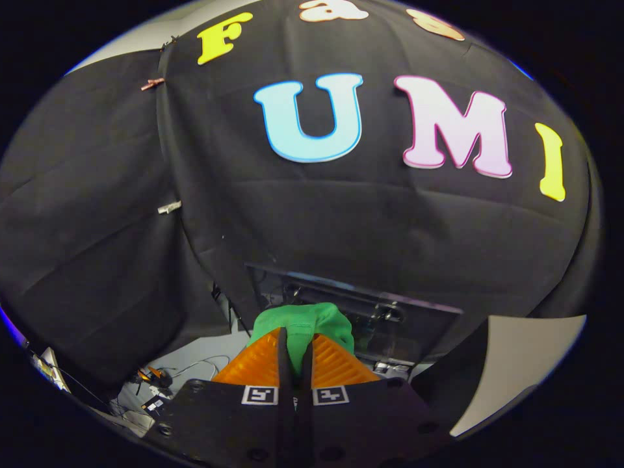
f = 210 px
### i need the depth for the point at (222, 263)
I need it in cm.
93.1

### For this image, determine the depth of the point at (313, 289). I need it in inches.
12.6

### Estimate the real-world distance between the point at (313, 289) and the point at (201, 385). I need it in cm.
27.3

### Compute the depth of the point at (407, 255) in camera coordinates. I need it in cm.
63.6

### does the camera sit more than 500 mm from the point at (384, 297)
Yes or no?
no

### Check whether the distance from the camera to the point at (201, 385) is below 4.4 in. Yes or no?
yes

